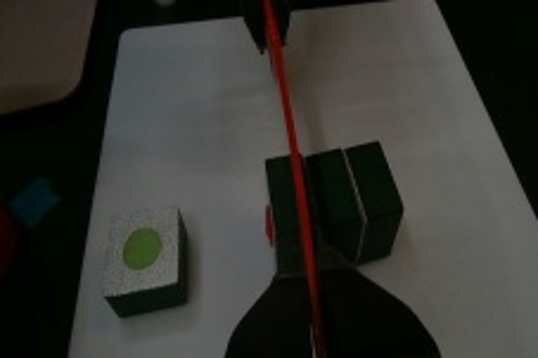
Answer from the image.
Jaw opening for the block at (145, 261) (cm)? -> It's about 3.7 centimeters across.
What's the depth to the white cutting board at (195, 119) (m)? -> The white cutting board at (195, 119) sits about 0.240 meters away.
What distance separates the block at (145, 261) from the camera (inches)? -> Somewhere near 6.9 inches.
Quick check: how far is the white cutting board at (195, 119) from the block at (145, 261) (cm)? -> That's roughly 9.0 centimeters.
